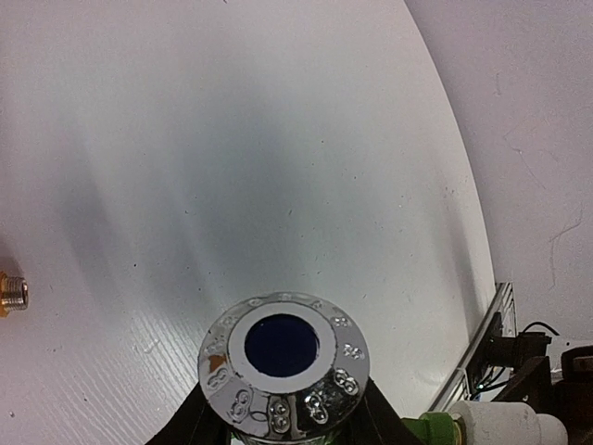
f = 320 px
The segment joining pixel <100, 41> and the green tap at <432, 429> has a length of 12 in.
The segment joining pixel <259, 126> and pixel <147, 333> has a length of 8 in.
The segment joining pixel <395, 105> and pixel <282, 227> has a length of 11 in.
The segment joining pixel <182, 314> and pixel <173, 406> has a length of 3 in.
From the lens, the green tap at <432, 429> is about 3 in away.
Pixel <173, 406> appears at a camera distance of 8 in.
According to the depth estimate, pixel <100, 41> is 8 in from the camera.
